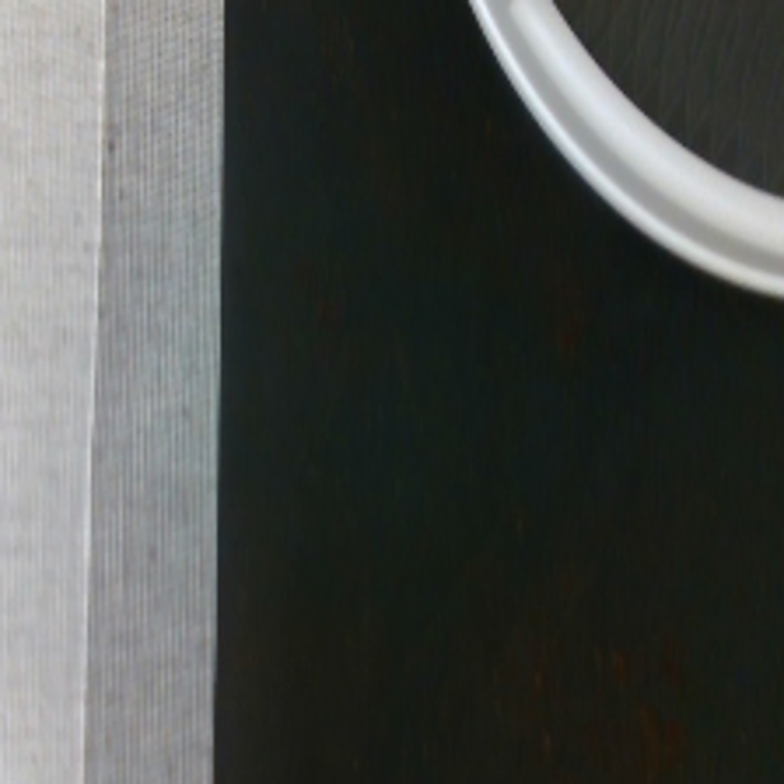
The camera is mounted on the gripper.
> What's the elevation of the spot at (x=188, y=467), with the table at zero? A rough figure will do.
0 cm
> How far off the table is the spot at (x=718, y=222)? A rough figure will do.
2 cm
